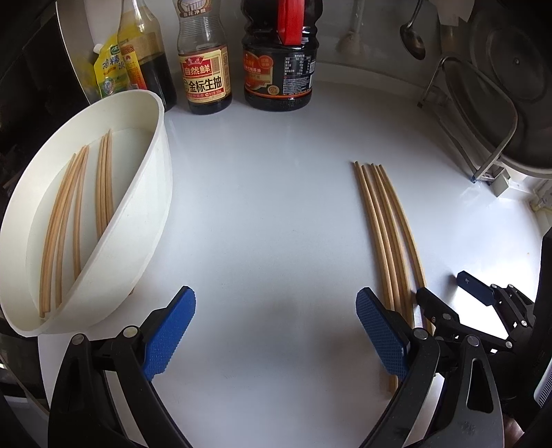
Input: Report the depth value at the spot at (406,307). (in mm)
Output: 153
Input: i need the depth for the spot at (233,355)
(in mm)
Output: 137
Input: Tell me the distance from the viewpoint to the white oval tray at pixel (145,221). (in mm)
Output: 126
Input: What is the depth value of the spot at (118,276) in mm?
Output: 111
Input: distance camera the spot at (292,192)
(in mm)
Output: 202
